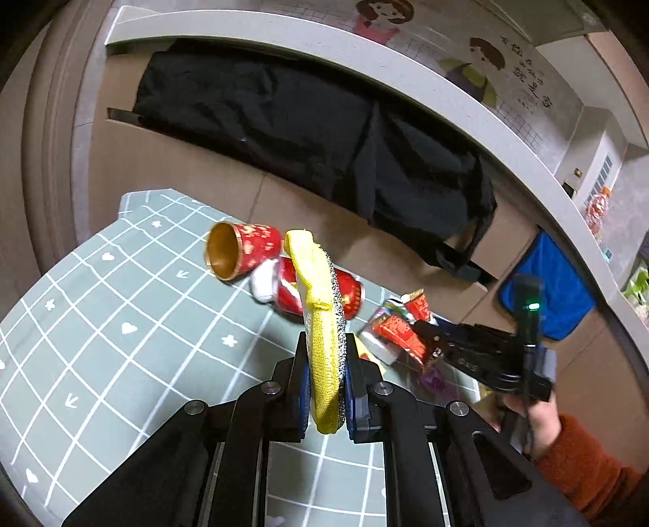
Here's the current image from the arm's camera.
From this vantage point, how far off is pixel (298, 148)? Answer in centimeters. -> I'd estimate 30.7 cm.
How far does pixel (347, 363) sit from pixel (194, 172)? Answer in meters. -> Best guess: 0.409 m.
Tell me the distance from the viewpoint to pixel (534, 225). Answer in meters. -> It's roughly 0.309 m from the lens.
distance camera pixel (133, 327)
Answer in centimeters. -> 18.0 cm.
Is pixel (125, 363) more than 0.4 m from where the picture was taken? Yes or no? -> No
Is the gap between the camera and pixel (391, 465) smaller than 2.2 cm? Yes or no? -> No
